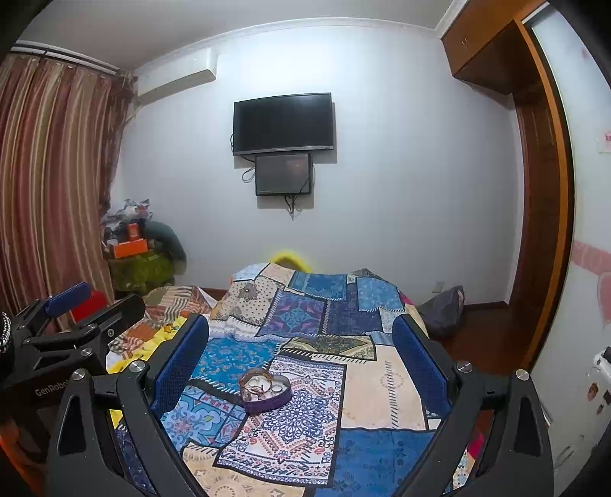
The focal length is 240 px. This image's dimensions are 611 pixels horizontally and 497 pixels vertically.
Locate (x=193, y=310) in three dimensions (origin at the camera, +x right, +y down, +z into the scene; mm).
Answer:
(-560, 310, 1161)

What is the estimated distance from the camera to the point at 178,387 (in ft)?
0.27

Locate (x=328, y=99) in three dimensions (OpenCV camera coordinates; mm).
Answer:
(221, -1081, 1410)

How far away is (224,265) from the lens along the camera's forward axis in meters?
1.89

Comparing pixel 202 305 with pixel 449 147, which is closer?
pixel 202 305

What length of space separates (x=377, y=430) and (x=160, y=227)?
1893 millimetres

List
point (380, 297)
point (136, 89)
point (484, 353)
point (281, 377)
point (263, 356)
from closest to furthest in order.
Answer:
point (281, 377), point (263, 356), point (380, 297), point (484, 353), point (136, 89)

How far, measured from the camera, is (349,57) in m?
1.34

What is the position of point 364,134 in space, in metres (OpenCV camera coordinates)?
(0.476, -0.849, 1.496)

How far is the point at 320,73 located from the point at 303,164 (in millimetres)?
784

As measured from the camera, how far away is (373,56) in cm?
130.9

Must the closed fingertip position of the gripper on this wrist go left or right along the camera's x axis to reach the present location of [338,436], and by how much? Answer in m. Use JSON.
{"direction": "right", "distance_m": 0.066}

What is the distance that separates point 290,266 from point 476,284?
163.5 centimetres

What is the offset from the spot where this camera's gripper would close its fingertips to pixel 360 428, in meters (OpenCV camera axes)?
(0.106, 0.265, 0.184)

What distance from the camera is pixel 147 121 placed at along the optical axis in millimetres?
1681

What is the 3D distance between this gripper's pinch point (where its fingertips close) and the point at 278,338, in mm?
591

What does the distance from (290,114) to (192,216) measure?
1.12 meters

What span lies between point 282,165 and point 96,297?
1.49 m

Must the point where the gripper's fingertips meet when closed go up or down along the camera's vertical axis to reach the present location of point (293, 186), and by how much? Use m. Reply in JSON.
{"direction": "up", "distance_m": 0.496}

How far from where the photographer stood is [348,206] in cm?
164.0

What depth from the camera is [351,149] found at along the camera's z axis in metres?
1.54

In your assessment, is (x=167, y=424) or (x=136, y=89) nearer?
(x=167, y=424)

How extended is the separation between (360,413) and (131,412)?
1.396 ft

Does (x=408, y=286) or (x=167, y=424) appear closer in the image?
(x=167, y=424)

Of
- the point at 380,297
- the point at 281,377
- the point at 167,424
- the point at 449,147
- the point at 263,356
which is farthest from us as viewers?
the point at 449,147

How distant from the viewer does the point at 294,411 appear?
0.36 meters

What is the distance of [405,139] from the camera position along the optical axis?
145.5 cm
